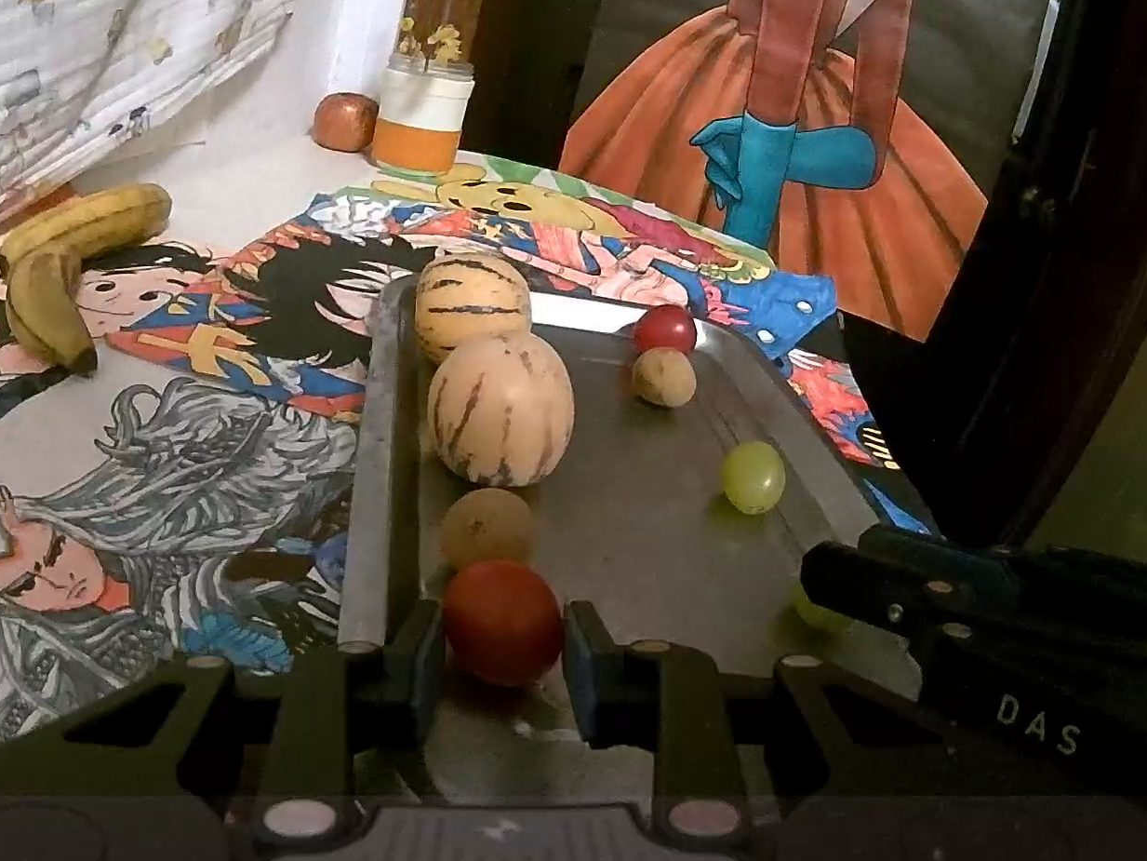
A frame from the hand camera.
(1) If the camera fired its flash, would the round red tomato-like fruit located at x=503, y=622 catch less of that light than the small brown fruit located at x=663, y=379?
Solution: no
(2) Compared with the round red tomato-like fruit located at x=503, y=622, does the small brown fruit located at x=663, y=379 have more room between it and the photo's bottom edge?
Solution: yes
